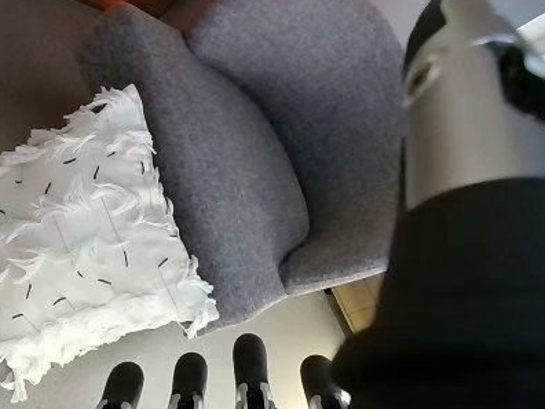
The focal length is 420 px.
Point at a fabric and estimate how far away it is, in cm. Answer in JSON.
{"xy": [76, 249], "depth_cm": 66.6}
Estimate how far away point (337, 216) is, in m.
1.126
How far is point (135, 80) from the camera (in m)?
0.782
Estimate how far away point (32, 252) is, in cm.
67.7
